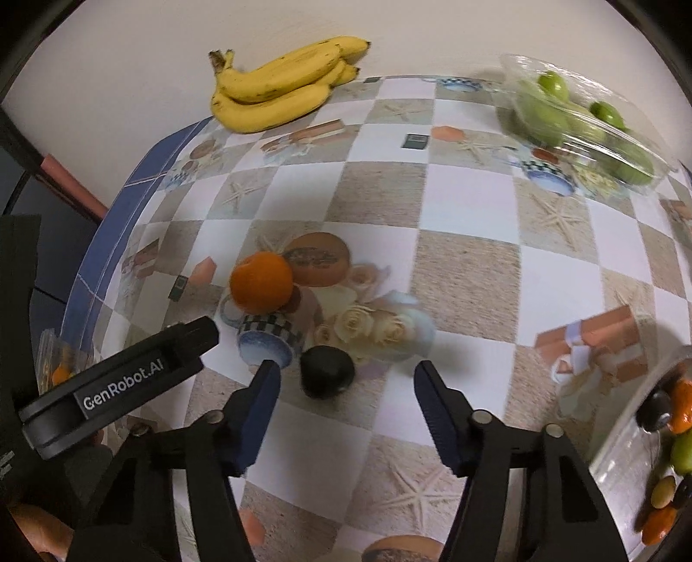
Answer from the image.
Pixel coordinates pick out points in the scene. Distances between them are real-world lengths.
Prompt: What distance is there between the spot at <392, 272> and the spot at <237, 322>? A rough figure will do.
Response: approx. 11 cm

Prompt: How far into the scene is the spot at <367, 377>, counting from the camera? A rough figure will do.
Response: approx. 14 cm

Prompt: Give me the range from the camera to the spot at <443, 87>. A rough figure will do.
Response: approx. 22 cm

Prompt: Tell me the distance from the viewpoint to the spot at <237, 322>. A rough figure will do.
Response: approx. 18 cm

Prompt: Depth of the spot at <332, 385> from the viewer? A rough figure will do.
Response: approx. 13 cm

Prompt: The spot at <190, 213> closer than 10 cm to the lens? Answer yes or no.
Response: no

